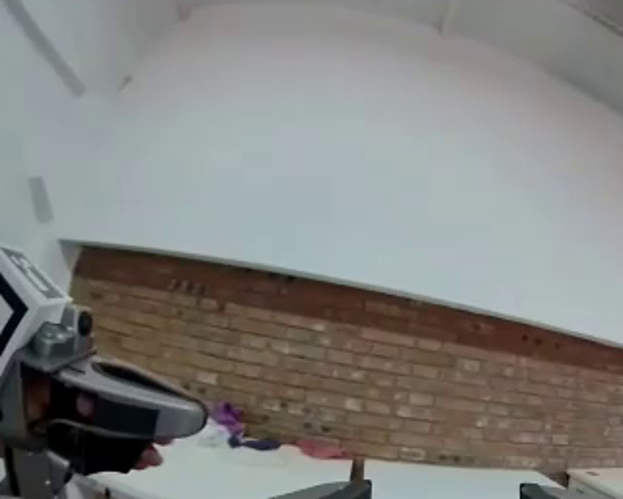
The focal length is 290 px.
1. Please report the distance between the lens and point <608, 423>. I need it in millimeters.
756 mm
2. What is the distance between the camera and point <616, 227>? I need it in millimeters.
1017 mm
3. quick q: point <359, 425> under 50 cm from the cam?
Nope
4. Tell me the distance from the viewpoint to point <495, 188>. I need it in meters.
1.18 m
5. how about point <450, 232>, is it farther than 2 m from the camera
Nope
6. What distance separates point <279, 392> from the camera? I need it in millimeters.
1144 mm
